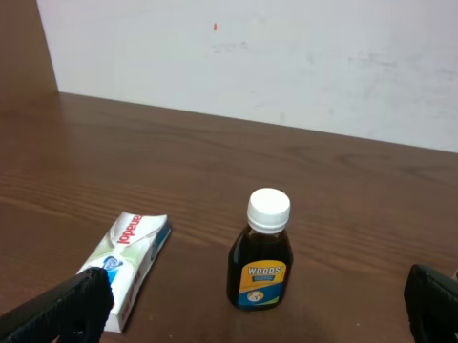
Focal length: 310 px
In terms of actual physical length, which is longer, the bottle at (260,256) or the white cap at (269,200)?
The bottle
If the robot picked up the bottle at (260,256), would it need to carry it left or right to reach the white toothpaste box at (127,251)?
Left
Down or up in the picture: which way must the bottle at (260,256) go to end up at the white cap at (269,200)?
Up
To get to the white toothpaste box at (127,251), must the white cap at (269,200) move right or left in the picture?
Left
